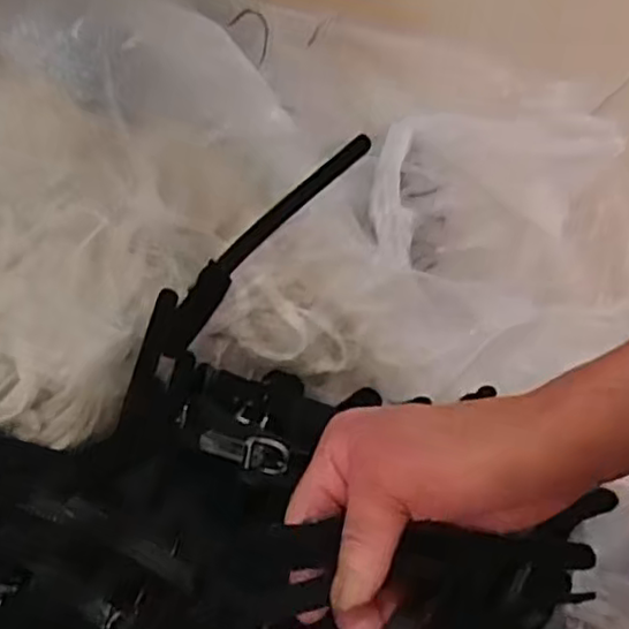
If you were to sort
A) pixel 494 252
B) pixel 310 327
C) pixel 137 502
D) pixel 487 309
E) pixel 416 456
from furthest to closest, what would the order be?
pixel 494 252 > pixel 487 309 > pixel 310 327 > pixel 137 502 > pixel 416 456

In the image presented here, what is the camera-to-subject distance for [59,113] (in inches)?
13.83

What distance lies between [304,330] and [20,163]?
6.58 inches

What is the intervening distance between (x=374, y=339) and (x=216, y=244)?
0.328 ft

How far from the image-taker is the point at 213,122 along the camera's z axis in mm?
364

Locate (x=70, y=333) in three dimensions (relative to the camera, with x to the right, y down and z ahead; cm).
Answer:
(-11.6, 0.9, 34.2)

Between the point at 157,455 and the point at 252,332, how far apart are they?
9.1 centimetres

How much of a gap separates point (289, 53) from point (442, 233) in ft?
0.501

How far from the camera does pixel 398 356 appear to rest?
0.413 metres

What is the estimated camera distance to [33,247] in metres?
0.346

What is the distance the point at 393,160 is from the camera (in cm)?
49.6

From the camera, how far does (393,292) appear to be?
1.356ft

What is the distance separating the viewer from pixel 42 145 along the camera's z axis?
35.5cm

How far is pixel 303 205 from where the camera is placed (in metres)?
0.394

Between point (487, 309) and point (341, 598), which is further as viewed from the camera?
point (487, 309)

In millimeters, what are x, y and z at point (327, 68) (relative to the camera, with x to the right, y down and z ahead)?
(6, -160, 508)

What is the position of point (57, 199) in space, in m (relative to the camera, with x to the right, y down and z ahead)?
(-0.127, -0.057, 0.359)

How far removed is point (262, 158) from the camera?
38.0cm

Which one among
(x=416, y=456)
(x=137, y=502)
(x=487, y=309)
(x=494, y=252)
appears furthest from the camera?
(x=494, y=252)

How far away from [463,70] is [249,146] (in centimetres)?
23.7

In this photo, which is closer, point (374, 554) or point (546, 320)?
point (374, 554)

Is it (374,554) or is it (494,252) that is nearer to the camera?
(374,554)

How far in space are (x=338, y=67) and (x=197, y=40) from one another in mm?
155
